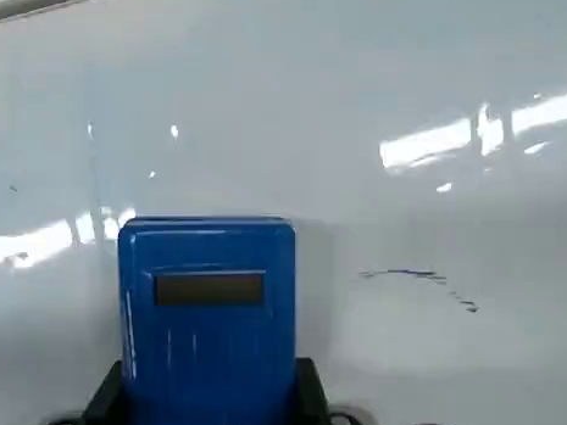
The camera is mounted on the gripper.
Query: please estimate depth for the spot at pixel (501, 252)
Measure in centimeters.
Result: 16.4
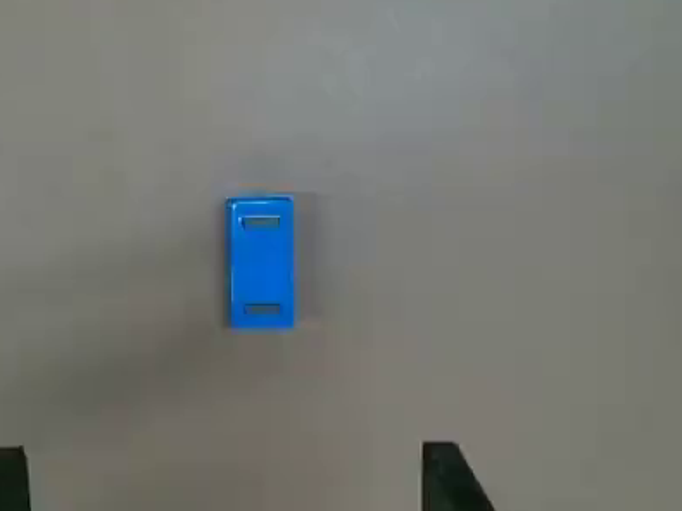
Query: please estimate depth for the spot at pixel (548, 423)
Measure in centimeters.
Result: 62.0
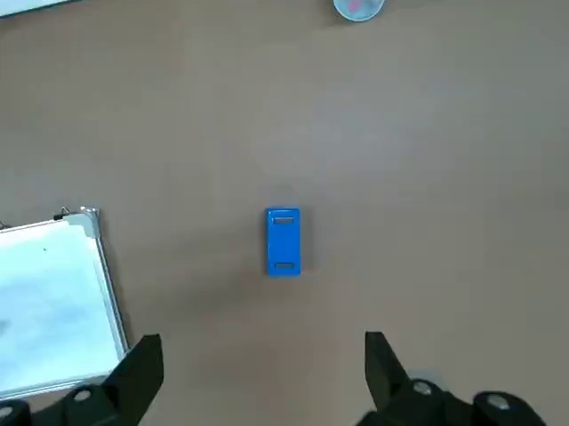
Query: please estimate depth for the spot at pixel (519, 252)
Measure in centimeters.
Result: 57.2
